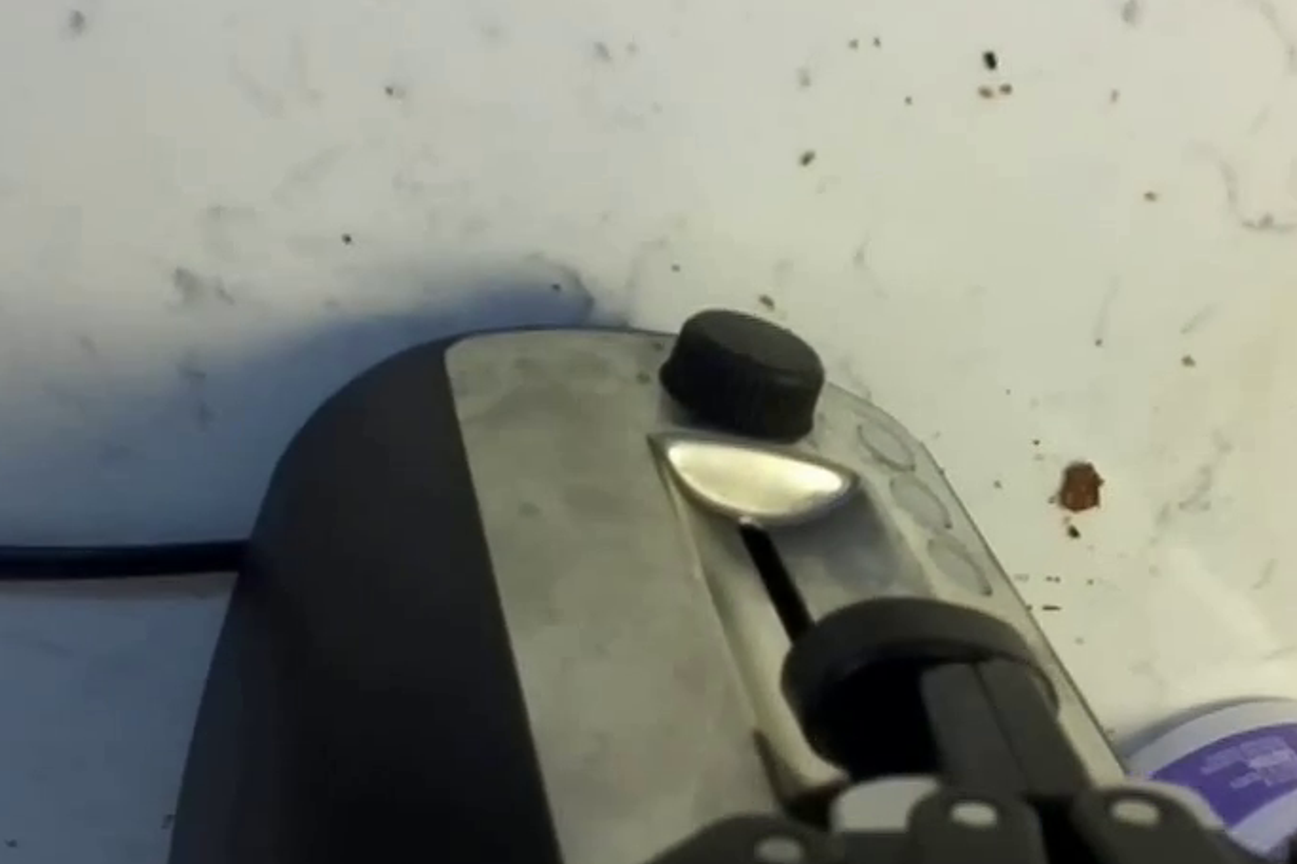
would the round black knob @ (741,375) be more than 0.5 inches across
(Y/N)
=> Y.
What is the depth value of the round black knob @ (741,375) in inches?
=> Approximately 9.5 inches.
